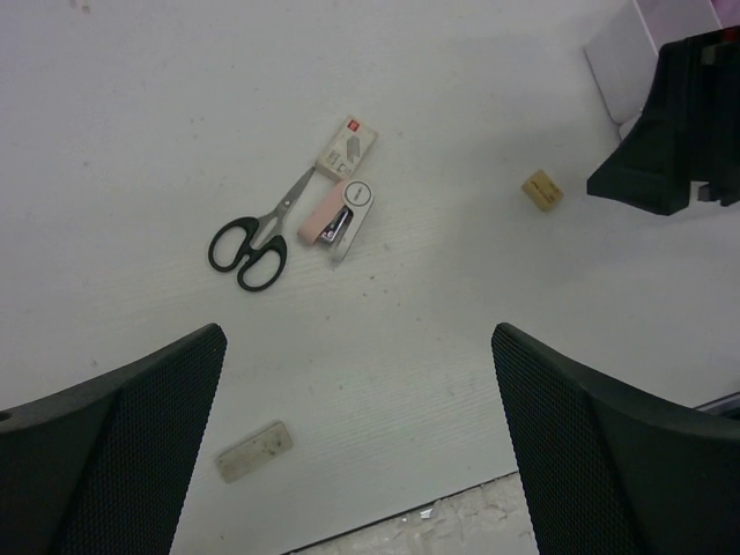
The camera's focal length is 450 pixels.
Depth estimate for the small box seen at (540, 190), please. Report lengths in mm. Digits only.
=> 410
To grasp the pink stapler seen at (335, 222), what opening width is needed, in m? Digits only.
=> 0.036
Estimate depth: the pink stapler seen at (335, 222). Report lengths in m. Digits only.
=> 0.357
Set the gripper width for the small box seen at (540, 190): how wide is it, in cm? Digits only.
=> 3.4
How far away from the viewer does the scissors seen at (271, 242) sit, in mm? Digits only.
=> 361
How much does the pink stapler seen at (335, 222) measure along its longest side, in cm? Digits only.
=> 5.8
